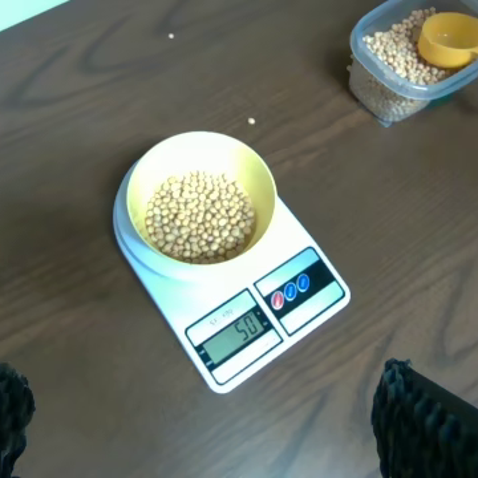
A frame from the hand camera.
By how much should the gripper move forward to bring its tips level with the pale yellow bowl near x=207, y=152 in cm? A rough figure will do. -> roughly 30 cm
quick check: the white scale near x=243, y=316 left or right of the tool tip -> right
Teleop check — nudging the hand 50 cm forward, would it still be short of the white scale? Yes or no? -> no
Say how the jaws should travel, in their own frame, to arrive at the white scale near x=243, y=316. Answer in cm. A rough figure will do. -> right: 3 cm, down: 15 cm, forward: 24 cm
